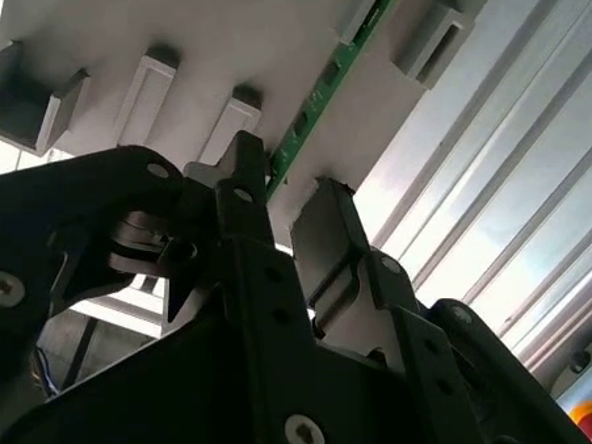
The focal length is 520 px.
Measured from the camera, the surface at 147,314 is 351 millimeters away.
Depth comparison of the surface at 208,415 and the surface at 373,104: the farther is the surface at 373,104.
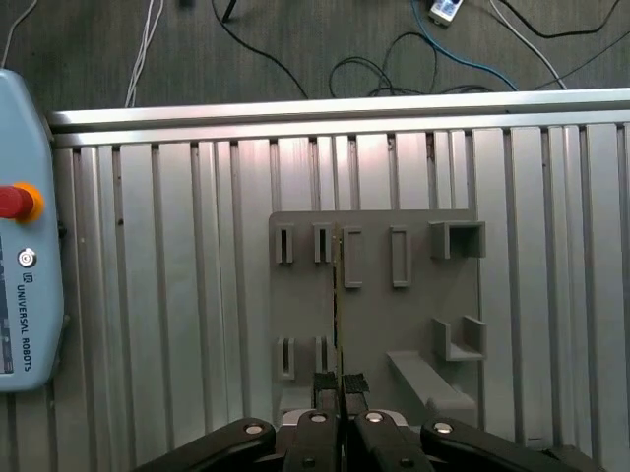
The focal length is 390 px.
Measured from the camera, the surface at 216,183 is 392 millimeters away.
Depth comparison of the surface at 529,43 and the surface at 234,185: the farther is the surface at 529,43.
